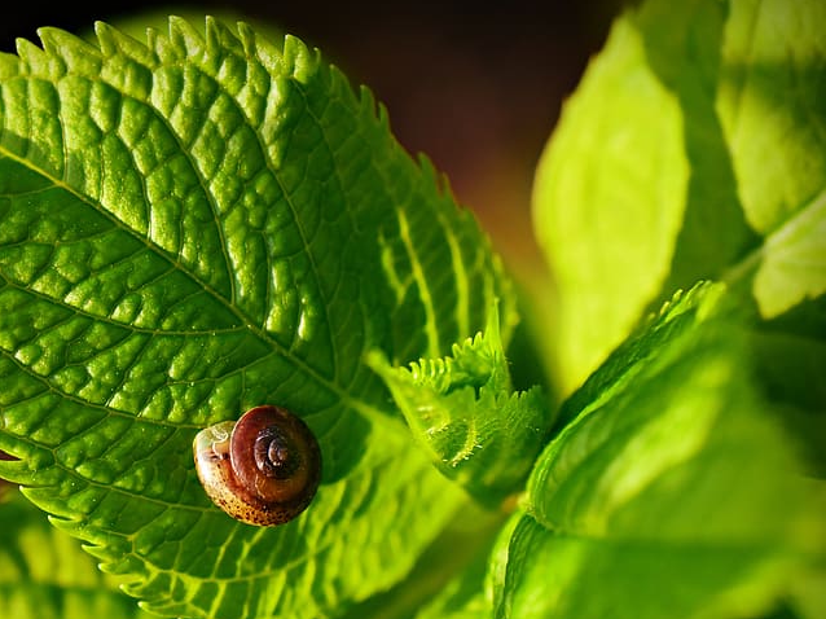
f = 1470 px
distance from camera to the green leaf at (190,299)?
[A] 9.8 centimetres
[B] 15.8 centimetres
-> B
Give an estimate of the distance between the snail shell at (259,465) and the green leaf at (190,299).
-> 1.9 centimetres
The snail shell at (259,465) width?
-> 1.4 centimetres
